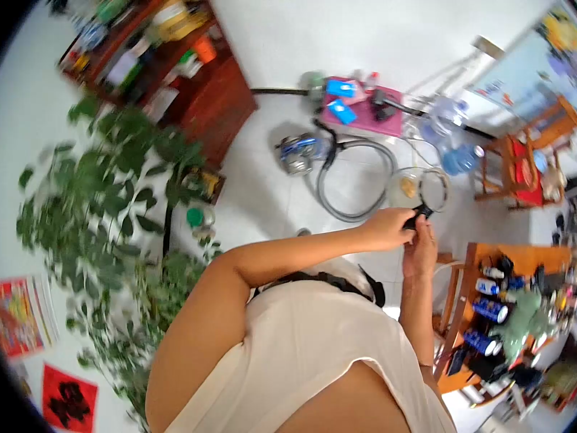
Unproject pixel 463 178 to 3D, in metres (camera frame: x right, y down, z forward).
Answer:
(1.273, -0.268, 1.233)

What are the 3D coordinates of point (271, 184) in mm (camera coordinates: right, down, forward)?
(-112, -212, 1484)

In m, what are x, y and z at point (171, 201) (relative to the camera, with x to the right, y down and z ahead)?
(-0.897, -0.101, 1.523)

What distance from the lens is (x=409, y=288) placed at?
0.346 m

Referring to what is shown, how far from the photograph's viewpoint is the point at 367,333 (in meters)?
0.272

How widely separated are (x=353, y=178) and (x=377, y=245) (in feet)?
3.468

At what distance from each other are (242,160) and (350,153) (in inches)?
28.47

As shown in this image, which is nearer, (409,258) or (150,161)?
(409,258)

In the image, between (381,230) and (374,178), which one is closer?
(381,230)

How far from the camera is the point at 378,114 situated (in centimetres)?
111.7

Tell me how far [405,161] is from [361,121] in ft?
1.479

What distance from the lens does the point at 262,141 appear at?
57.06 inches

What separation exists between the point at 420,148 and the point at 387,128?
39.6cm

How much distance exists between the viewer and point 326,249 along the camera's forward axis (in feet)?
1.107

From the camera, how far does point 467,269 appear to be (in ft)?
2.203

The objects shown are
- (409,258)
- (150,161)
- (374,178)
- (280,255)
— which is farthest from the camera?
(374,178)

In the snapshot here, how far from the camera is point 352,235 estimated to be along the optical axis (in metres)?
0.337

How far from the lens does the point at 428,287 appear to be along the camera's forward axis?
329 millimetres

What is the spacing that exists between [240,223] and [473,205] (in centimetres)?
173.0

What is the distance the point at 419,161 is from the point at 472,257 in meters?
0.900

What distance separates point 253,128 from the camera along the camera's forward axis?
1433 mm

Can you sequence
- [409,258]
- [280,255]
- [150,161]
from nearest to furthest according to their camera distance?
[280,255]
[409,258]
[150,161]
